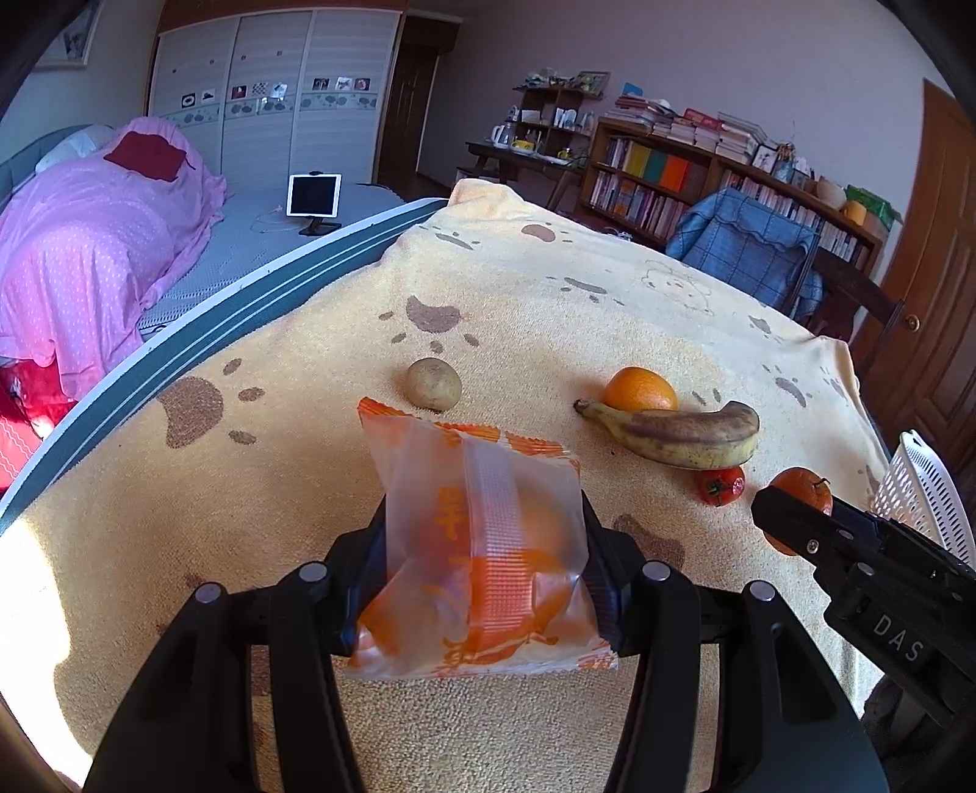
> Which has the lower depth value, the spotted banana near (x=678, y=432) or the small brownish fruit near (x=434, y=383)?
spotted banana
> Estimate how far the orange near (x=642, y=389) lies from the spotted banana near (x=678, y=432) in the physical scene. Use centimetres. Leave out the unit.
4.3
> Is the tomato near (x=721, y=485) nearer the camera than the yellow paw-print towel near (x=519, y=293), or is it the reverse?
tomato
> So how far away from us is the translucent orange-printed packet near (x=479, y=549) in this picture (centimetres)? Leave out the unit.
7.6
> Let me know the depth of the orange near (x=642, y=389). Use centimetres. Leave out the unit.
19.0
